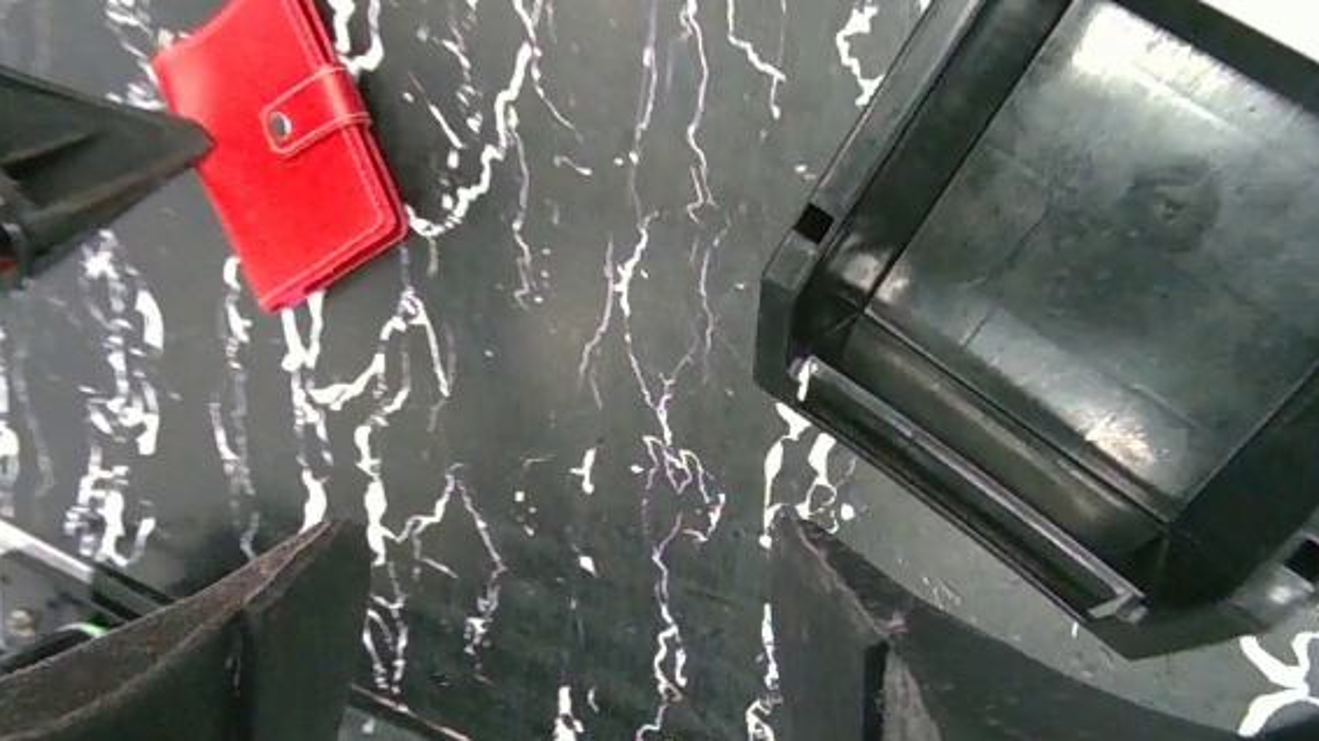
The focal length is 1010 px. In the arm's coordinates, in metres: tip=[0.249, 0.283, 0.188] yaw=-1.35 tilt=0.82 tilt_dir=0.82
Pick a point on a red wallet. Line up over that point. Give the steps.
Red wallet: pixel (252, 73)
Going straight down, the gripper lands at: (836, 395)
Offset right in the picture ≈ -0.224 m
Offset up in the picture ≈ 0.092 m
Picture right, in the arm's axes = (cos(yaw), sin(yaw)) = (cos(-1.35), sin(-1.35)) = (0.219, -0.976)
Picture up, in the arm's axes = (-sin(yaw), cos(yaw)) = (0.976, 0.219)
Move = offset right * picture right + offset up * picture up = -0.224 * (0.219, -0.976) + 0.092 * (0.976, 0.219) = (0.041, 0.239) m
New position = tip + move = (0.249, 0.283) + (0.041, 0.239) = (0.290, 0.522) m
Length of the move = sqrt(0.041^2 + 0.239^2) = 0.242 m
Lined up before the move (within 0.02 m)? 0.242 >= 0.02, so no
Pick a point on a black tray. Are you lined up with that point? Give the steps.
Black tray: pixel (1166, 294)
Going straight down, the gripper lands at: (836, 395)
Offset right in the picture ≈ 0.070 m
Offset up in the picture ≈ 0.024 m
Picture right, in the arm's axes = (cos(yaw), sin(yaw)) = (cos(-1.35), sin(-1.35)) = (0.219, -0.976)
Picture up, in the arm's axes = (-sin(yaw), cos(yaw)) = (0.976, 0.219)
Move = offset right * picture right + offset up * picture up = 0.070 * (0.219, -0.976) + 0.024 * (0.976, 0.219) = (0.039, -0.063) m
New position = tip + move = (0.249, 0.283) + (0.039, -0.063) = (0.288, 0.220) m
Length of the move = sqrt(0.039^2 + (-0.063)^2) = 0.074 m
Lined up (within 0.02 m)? 0.074 >= 0.02, so no
